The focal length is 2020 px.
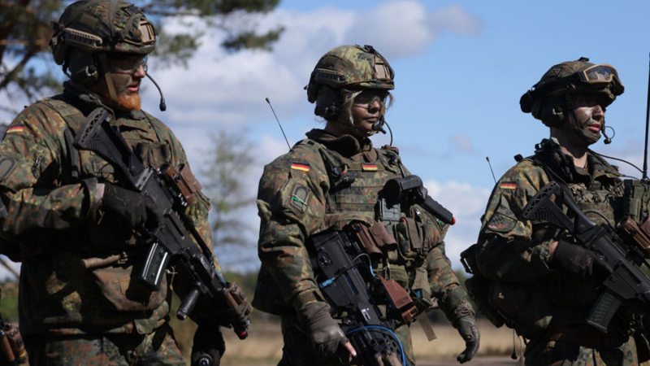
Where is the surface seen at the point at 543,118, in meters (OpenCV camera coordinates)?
(1.62, -0.48, 15.00)

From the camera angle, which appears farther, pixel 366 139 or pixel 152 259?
pixel 366 139

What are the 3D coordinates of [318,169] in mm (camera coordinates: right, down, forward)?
(-43, -84, 12664)

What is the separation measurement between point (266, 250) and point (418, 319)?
5.08 feet

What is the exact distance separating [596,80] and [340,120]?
7.18ft

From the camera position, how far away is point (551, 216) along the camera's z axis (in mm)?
13430

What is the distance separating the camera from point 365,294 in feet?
40.0

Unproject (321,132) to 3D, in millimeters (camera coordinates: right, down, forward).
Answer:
(-24, -340, 13547)

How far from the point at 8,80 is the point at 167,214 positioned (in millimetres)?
22563

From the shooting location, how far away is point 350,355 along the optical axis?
38.3 ft

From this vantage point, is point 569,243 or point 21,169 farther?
point 569,243

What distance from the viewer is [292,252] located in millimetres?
11953

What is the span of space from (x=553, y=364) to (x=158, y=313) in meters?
3.30

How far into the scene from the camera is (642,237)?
1359cm

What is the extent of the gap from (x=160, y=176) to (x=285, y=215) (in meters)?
1.05

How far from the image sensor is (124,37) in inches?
458

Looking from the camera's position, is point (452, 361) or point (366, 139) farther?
point (452, 361)

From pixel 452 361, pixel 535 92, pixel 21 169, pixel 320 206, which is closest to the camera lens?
pixel 21 169

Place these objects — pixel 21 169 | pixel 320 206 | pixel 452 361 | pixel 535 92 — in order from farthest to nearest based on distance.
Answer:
pixel 452 361
pixel 535 92
pixel 320 206
pixel 21 169

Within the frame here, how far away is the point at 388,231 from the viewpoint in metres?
12.6

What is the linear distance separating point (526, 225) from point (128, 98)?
340 centimetres

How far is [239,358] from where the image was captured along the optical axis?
39625 mm

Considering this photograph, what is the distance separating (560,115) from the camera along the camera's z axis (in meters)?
14.7
